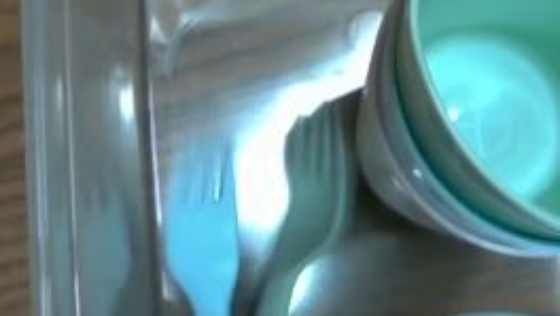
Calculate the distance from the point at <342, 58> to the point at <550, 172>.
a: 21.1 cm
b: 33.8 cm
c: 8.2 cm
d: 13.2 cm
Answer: c: 8.2 cm
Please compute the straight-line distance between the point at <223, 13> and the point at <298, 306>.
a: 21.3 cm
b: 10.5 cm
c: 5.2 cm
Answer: b: 10.5 cm
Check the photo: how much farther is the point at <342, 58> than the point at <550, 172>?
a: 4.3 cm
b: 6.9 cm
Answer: a: 4.3 cm
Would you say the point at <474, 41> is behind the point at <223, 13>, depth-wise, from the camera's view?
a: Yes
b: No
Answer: b: No
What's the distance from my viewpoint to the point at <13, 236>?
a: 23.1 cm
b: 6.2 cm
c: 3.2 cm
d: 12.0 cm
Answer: a: 23.1 cm
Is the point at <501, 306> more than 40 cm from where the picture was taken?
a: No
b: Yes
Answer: a: No
